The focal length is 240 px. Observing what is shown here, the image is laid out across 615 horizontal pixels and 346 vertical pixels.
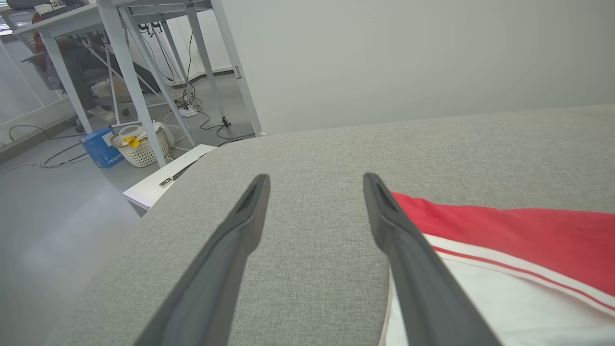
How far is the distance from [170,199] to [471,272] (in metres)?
0.375

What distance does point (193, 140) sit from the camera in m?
1.325

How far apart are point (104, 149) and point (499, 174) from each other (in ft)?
5.616

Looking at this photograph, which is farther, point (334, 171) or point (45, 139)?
point (45, 139)

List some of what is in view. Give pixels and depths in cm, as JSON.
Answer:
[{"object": "blue box", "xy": [99, 149], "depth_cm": 127.4}, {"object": "pale lattice basket", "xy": [141, 149], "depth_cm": 119.3}]

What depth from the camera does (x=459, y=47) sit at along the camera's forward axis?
1.593 feet

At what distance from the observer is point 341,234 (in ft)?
0.744

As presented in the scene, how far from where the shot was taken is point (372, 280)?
0.186m

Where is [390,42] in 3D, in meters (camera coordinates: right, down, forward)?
(0.181, -0.266, 0.501)

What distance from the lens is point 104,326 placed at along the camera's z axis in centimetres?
20.2

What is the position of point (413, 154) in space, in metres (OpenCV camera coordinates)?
(0.139, -0.014, 0.304)

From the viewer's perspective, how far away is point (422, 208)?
22.5 centimetres

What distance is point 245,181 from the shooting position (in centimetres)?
33.2

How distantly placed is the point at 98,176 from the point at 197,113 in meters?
0.755

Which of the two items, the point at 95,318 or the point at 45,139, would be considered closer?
the point at 95,318

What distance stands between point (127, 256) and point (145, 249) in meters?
0.023

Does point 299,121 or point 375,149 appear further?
point 299,121

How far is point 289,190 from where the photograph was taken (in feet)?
0.967
